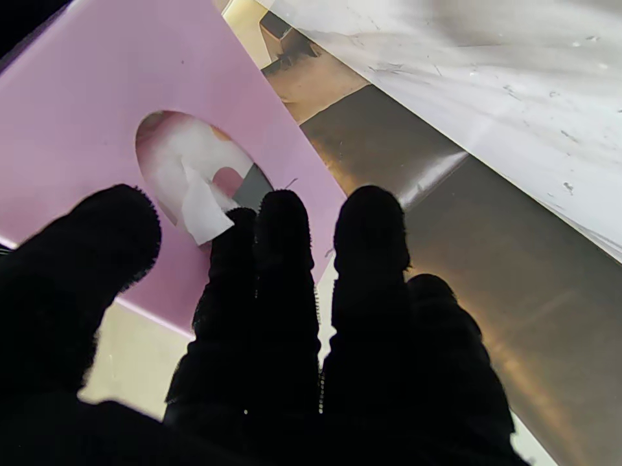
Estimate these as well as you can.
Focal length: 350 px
The range from the camera to the spot at pixel (50,256) is 0.063 m.
The z-distance from the camera to the spot at pixel (342,284) is 0.096 m.
The z-distance from the camera to the tissue sheet at pixel (201,210) is 0.138 m.
From the lens, the spot at pixel (532,124) is about 0.278 m away.
The z-distance from the camera to the spot at pixel (506,357) is 0.410 m.
By my estimate, the spot at pixel (577,90) is 0.200 m from the camera.
The camera sees the spot at pixel (513,313) at a depth of 0.420 m.
The picture puts the spot at pixel (81,332) at a depth of 0.063 m.
